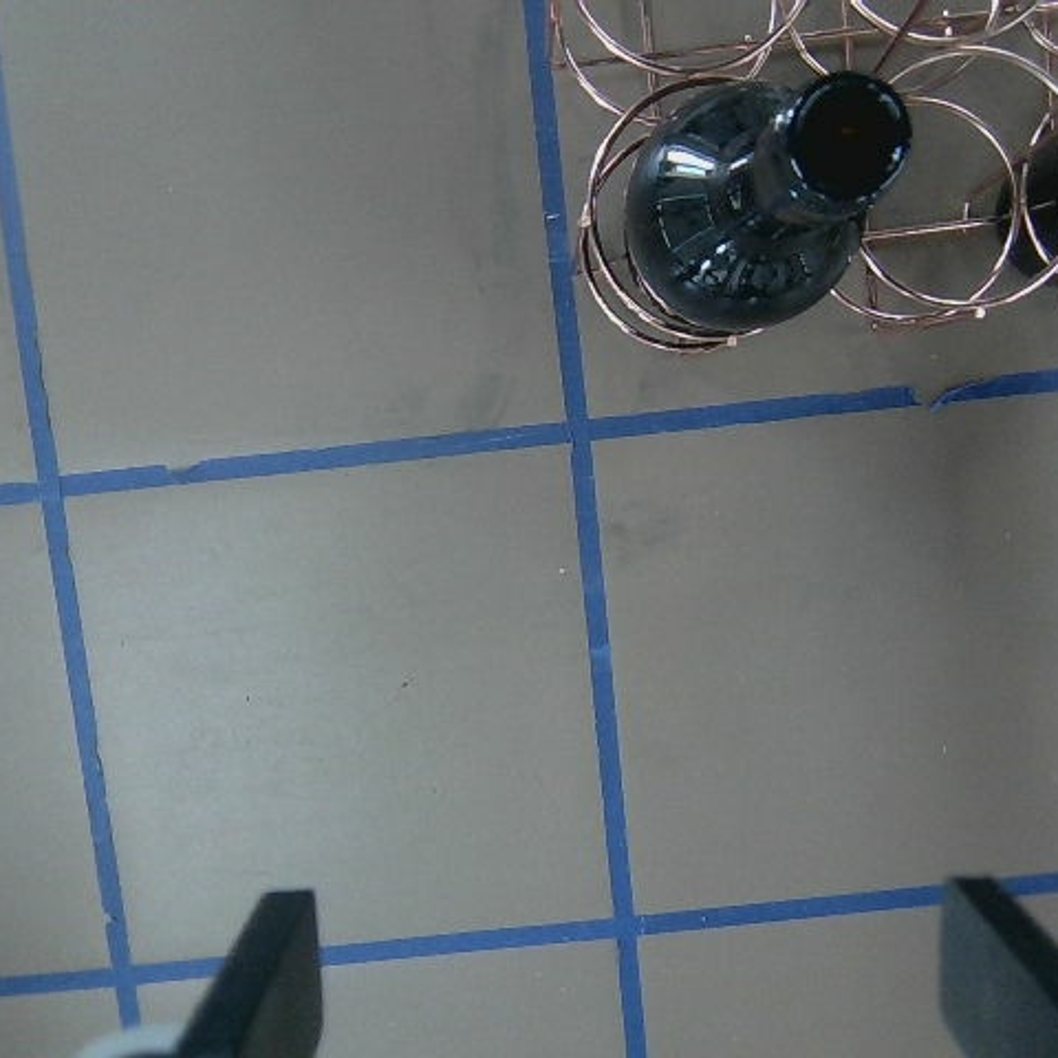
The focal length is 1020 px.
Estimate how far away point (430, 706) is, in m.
0.479
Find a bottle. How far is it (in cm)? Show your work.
Position in the image: (765, 252)
Endpoints: (759, 82), (780, 319)
Span in the image = √((780 - 759)² + (319 - 82)²) = 238 px
True span ≈ 6.9 cm
Depth = focal length · true span / span in the image = 1020 · 6.9 / 238 = 29.6 cm
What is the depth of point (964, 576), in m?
0.471
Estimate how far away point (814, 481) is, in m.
0.467
